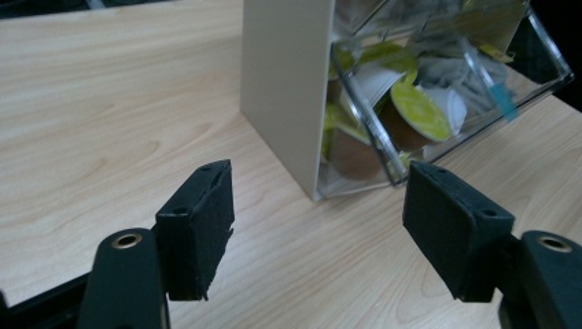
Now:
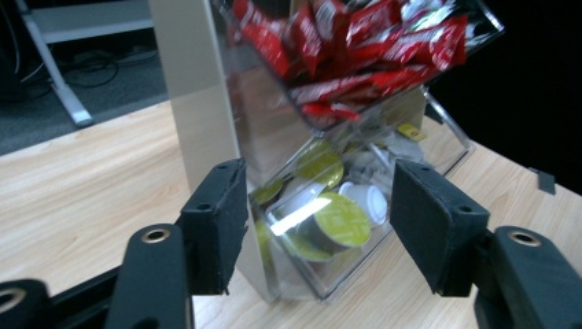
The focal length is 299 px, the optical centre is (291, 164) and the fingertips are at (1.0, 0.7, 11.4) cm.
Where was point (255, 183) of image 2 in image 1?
[341, 32]
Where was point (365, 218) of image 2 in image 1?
[445, 119]
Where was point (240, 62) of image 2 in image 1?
out of view
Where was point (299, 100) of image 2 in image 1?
out of view
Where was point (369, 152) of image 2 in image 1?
[450, 59]
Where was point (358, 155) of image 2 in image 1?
[436, 62]
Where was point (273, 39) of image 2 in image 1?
out of view
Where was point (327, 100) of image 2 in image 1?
out of view
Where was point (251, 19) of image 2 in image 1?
out of view
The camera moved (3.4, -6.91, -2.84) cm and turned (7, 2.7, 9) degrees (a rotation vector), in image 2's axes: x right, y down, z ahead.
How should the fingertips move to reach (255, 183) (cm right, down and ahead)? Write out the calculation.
Match in image 1: (341, 32)
Lens distortion: small
Corrected for the turn = (341, 32) rotated by (-7, -2.7, -9) degrees = (307, 69)
Parallax in y = 69 - 183 = -114 px
Pixels from centre = 69 - 164 = -95 px
Depth = (focal length · move down - pixels from centre · move ahead) / parallax = (299 · (-6.91) - (-95) · (-2.84)) / (-114) = (-2066.09 - 269.8) / (-114) = -2335.89 / (-114) = 20.5 cm
Right of the camera = (x - centre x) · depth / focal length = (255 - 291) · 20.5 / 299 = -2.5 cm
Down from the camera = (y - centre y) · depth / focal length = (183 - 164) · 20.5 / 299 = 1.3 cm
From the fingertips = (right, down, depth) - fingertips = (-2.5, 1.3, 20.5) - (1.0, 0.7, 11.4) = (-3.5, 0.6, 9.1) cm
Would closing now pinch that exact spot? no
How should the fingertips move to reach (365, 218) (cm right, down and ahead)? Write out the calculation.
Match in image 1: (445, 119)
Lens distortion: small
Corrected for the turn = (445, 119) rotated by (-7, -2.7, -9) degrees = (420, 135)
Parallax in y = 135 - 218 = -83 px
Pixels from centre = 135 - 164 = -29 px
Depth = (focal length · move down - pixels from centre · move ahead) / parallax = (299 · (-6.91) - (-29) · (-2.84)) / (-83) = (-2066.09 - 82.36) / (-83) = -2148.45 / (-83) = 25.9 cm
Right of the camera = (x - centre x) · depth / focal length = (365 - 291) · 25.9 / 299 = 6.4 cm
Down from the camera = (y - centre y) · depth / focal length = (218 - 164) · 25.9 / 299 = 4.7 cm
From the fingertips = (right, down, depth) - fingertips = (6.4, 4.7, 25.9) - (1.0, 0.7, 11.4) = (5.4, 4.0, 14.5) cm
Would closing now pinch that exact spot? no
